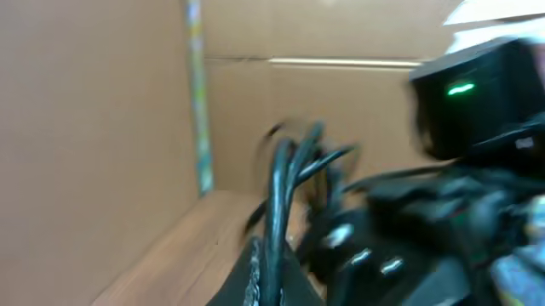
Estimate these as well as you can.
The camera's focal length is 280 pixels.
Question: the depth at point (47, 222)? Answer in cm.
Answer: I'd estimate 45.8 centimeters.

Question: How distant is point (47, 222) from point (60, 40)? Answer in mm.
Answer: Looks like 301 millimeters.

